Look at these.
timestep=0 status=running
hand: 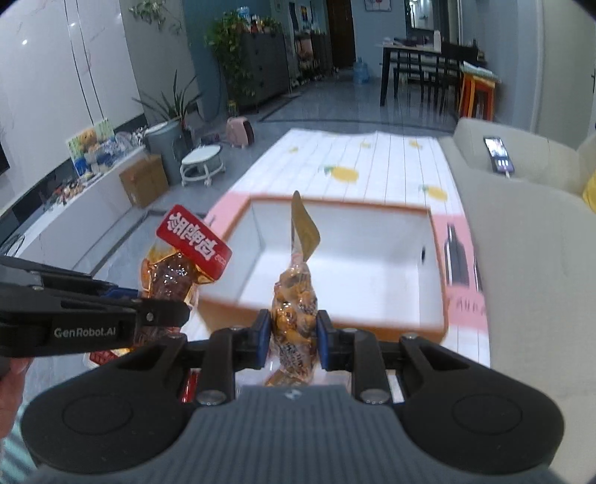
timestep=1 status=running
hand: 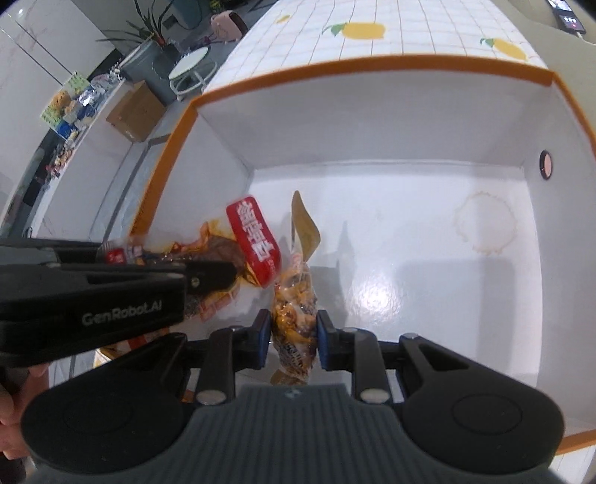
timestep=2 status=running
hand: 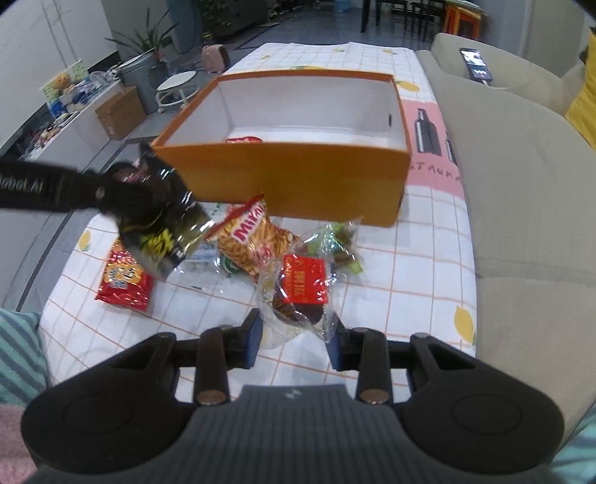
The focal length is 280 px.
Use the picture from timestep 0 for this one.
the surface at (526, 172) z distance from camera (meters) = 0.65
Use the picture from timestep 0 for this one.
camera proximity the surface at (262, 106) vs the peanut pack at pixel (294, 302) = peanut pack at pixel (294, 302)
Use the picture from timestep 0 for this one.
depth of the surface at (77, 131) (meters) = 1.27
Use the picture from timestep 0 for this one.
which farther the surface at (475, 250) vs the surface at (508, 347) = surface at (475, 250)
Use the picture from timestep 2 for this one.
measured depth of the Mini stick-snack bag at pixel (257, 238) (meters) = 0.28
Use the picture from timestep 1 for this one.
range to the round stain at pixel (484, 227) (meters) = 0.19
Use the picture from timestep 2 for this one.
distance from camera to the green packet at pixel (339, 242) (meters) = 0.27
